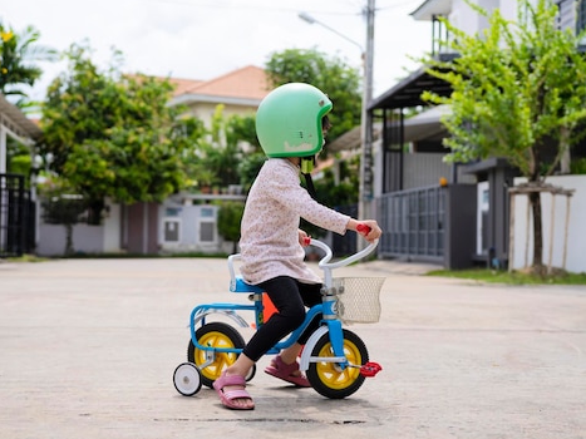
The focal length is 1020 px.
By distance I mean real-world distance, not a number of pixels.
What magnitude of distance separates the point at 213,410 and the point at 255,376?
3.94 ft

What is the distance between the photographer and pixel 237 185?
43.4m

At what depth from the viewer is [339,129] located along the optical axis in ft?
142

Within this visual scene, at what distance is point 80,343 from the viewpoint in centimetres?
747

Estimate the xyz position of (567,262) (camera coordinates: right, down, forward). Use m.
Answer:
(4.92, 0.77, 18.18)

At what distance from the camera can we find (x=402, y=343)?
7.75m

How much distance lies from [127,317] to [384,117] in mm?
19184

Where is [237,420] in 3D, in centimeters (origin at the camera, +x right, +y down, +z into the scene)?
(-24, 88, 443)

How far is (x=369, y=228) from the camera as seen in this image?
4528 millimetres

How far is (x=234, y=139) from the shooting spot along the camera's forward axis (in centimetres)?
4343

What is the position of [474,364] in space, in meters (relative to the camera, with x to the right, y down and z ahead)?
(1.17, 0.94, 6.55)

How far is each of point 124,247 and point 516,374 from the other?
32.7 m

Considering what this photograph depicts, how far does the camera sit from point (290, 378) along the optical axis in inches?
209

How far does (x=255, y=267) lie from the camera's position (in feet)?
16.0

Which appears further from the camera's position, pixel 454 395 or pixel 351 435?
pixel 454 395

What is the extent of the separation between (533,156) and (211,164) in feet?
88.3

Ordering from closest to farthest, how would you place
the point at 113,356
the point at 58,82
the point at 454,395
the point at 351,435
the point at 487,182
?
the point at 351,435 < the point at 454,395 < the point at 113,356 < the point at 487,182 < the point at 58,82

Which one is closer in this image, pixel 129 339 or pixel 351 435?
pixel 351 435

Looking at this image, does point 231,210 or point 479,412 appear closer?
point 479,412

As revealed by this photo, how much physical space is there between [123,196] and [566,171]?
64.9ft

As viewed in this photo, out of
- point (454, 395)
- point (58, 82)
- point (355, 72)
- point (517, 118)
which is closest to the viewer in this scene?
point (454, 395)

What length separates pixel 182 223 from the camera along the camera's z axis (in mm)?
38581

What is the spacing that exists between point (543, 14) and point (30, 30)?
2117 centimetres
